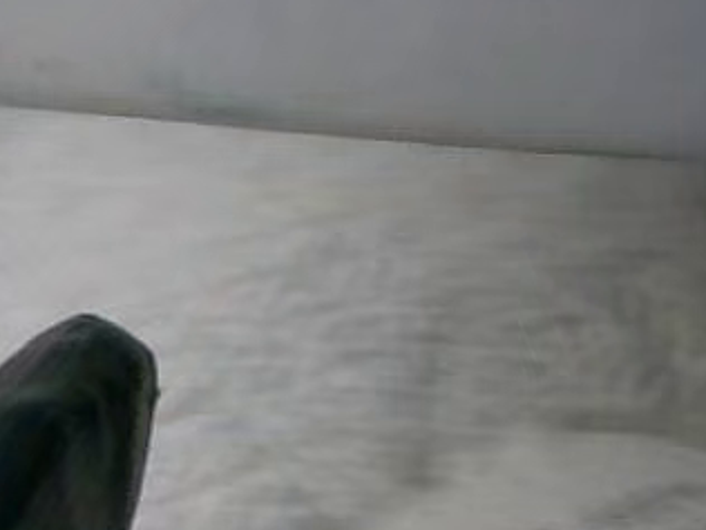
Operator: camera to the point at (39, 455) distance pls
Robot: 2.8 inches.
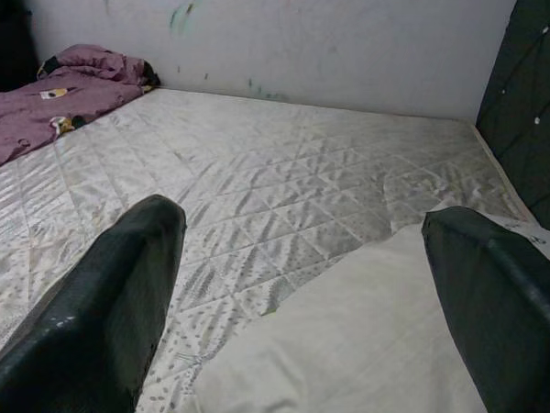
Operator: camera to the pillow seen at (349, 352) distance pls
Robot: 14.4 inches.
